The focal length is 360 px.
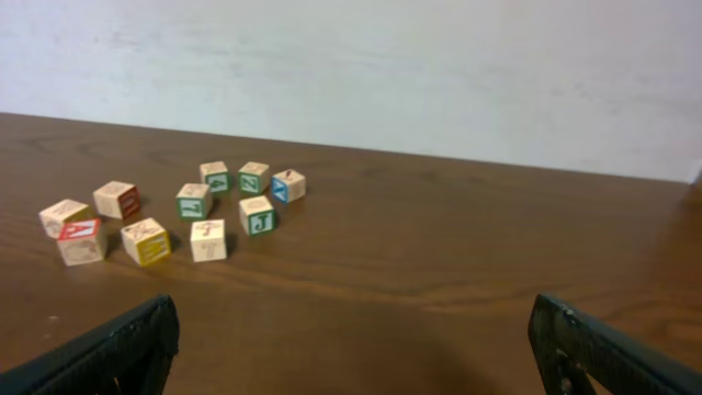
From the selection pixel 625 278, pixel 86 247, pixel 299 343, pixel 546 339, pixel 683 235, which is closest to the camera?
pixel 546 339

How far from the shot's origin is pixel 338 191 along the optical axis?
19.07 inches

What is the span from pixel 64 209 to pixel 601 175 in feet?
2.497

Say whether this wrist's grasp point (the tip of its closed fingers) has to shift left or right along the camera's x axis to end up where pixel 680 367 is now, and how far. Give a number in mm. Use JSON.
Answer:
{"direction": "right", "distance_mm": 56}

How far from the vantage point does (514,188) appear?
1.764 feet

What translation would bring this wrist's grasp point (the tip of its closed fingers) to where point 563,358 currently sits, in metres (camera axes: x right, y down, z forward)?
(0.050, 0.003, -0.013)

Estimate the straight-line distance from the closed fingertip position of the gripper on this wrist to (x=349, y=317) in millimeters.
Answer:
221

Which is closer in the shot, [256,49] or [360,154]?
[256,49]

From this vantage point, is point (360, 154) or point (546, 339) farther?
point (360, 154)

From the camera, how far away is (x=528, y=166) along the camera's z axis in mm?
609

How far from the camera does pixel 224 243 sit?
0.343m

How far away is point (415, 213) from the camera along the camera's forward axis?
0.454m

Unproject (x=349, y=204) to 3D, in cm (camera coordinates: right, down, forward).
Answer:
(0.2, 1.1, 45.9)

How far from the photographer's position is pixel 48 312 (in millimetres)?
282

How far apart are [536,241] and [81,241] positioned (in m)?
0.478

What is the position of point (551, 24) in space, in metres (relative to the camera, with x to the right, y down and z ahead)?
(0.289, -0.243, 0.501)

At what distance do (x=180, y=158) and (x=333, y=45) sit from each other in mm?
283

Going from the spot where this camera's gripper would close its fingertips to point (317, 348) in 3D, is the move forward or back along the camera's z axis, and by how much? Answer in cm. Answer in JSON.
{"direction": "forward", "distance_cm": 18.2}

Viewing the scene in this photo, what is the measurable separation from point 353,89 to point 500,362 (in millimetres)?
422

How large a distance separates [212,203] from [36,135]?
36.4 centimetres

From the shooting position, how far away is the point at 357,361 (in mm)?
270

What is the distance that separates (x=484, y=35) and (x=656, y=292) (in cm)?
38.2

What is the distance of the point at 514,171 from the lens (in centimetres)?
58.9

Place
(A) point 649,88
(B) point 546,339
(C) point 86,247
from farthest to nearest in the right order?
(A) point 649,88
(C) point 86,247
(B) point 546,339

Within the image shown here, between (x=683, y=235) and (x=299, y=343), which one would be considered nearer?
(x=299, y=343)

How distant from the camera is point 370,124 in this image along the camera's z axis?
1.911 ft

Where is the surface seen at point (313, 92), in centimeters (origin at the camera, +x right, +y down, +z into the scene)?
(-5.5, -16.3, 56.2)
